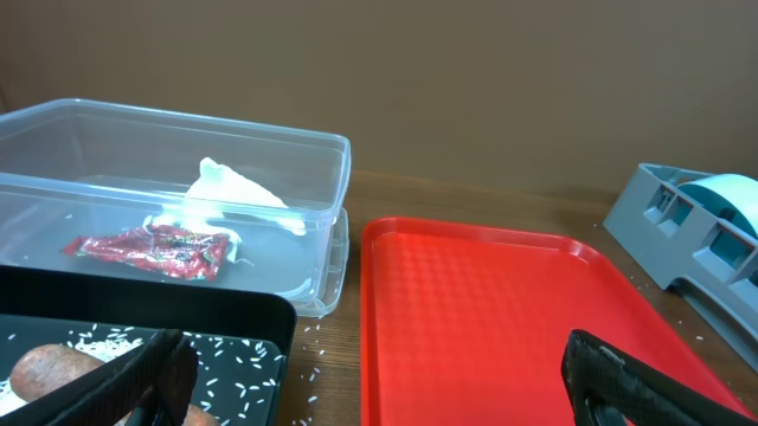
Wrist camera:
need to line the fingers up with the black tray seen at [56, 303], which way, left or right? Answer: left
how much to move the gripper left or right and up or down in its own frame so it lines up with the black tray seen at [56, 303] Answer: left: 24.2 centimeters, then down: 11.3 centimeters
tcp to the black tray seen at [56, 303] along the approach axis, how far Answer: roughly 15.5 centimeters
